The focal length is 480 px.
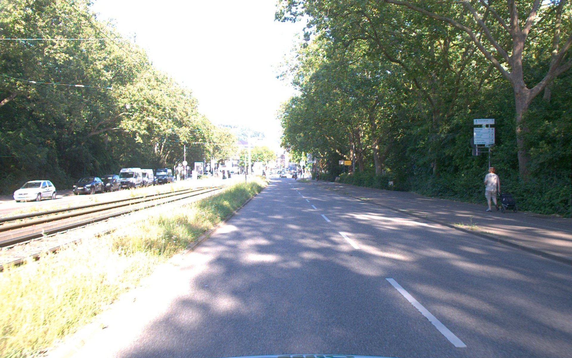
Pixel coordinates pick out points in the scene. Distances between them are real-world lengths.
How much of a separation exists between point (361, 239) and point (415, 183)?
100 ft

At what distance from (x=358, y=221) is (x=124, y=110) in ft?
154

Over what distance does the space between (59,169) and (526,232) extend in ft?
164

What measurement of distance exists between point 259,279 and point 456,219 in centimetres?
1048

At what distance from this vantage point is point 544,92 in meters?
21.5

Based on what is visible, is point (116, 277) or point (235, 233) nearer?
point (116, 277)

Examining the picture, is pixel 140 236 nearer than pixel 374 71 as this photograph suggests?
Yes

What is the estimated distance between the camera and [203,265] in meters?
8.12

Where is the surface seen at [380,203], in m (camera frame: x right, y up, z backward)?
(4.79, -1.37, -25.57)

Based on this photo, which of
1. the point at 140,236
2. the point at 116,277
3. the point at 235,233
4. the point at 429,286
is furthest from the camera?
the point at 235,233

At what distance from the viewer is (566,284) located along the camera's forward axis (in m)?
7.02

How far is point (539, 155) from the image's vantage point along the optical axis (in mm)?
17876

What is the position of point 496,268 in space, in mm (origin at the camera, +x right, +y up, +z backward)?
(3435, -1473, -8038)

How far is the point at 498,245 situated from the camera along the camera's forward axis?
1067 centimetres

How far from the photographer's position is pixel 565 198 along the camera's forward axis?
16.7 m

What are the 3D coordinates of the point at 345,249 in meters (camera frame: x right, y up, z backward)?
(1.12, -1.43, -9.90)

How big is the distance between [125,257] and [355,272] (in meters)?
3.49

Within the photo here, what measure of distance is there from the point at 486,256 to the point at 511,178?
41.8ft

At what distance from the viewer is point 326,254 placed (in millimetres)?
9272

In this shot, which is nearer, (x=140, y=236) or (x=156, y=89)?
(x=140, y=236)

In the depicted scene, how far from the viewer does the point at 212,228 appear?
511 inches

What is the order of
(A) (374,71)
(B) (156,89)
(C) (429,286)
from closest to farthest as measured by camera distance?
(C) (429,286), (A) (374,71), (B) (156,89)

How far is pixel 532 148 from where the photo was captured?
690 inches
